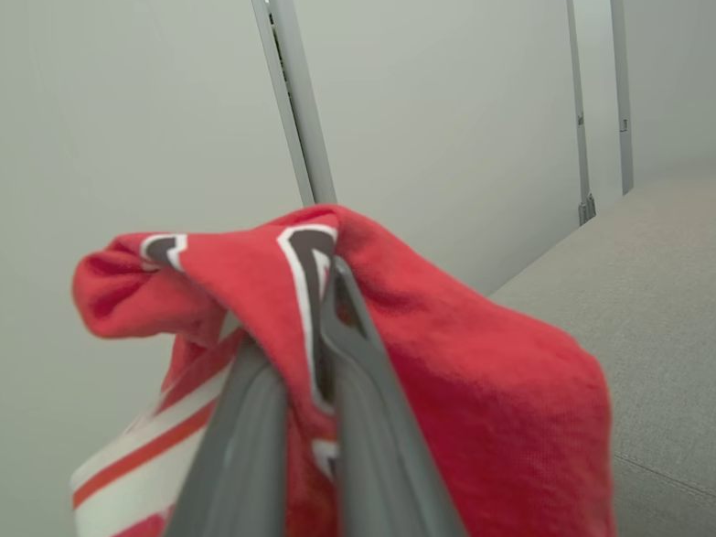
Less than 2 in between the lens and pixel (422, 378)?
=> no
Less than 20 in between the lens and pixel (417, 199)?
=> no
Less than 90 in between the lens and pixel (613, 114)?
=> yes
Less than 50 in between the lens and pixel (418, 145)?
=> yes
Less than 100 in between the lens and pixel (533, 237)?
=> yes
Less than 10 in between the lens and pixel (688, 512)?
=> no
